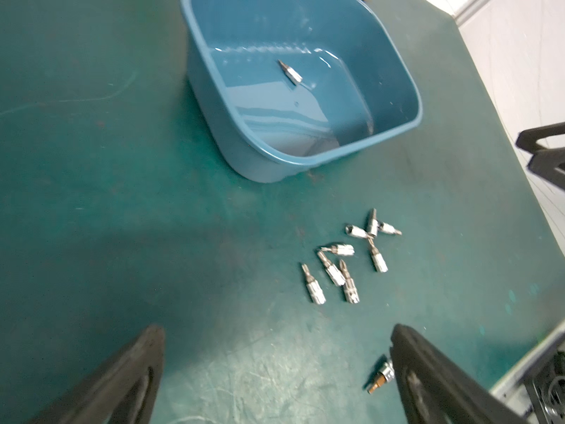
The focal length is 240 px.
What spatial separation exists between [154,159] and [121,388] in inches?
5.51

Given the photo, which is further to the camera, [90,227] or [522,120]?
[522,120]

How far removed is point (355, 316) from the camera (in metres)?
0.22

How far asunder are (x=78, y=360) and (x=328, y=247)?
18.8cm

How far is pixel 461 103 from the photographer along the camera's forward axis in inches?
18.75

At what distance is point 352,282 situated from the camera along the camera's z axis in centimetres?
22.2

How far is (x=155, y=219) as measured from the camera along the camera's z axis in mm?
163

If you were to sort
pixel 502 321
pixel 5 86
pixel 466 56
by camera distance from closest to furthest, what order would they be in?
pixel 5 86 → pixel 502 321 → pixel 466 56

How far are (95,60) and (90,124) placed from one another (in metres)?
0.05

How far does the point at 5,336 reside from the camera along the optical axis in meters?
0.12

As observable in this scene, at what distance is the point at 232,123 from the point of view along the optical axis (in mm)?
143

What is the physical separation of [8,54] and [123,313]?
171 millimetres

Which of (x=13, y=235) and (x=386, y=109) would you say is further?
(x=386, y=109)

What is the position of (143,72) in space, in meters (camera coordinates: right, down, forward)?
(-0.111, -0.104, 0.185)

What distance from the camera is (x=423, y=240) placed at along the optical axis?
299 mm

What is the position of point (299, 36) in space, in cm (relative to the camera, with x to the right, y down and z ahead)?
(1.9, -19.2, 27.3)

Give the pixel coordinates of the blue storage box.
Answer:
(222, 121)

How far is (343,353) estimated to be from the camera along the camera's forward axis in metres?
0.20
